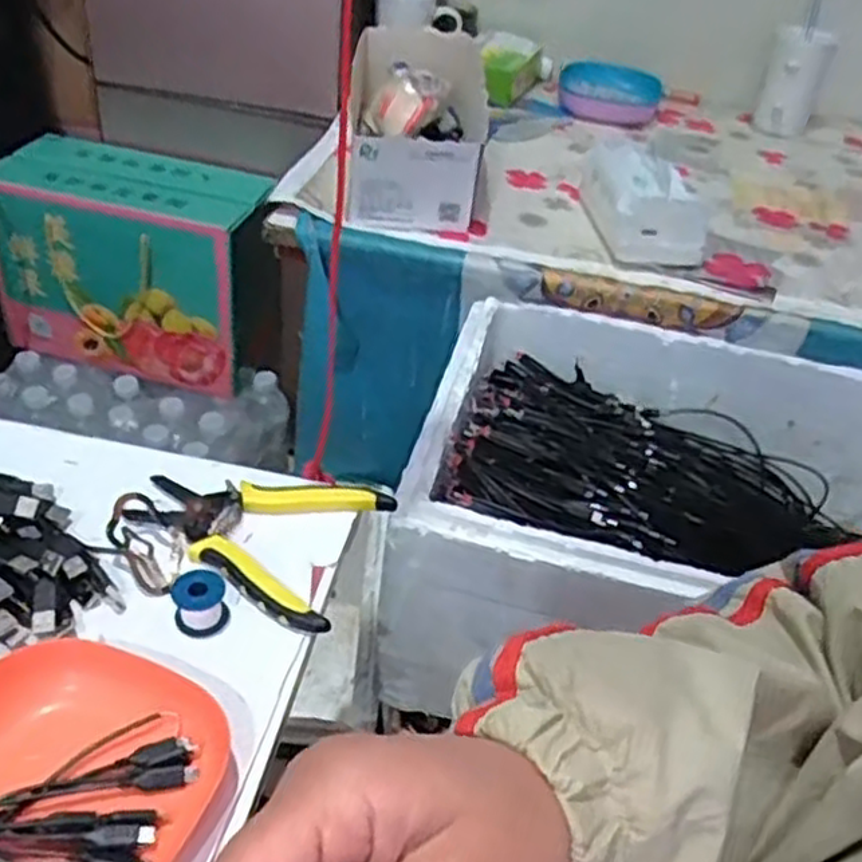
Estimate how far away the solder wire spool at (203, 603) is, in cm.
50.2
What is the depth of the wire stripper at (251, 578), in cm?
55.7
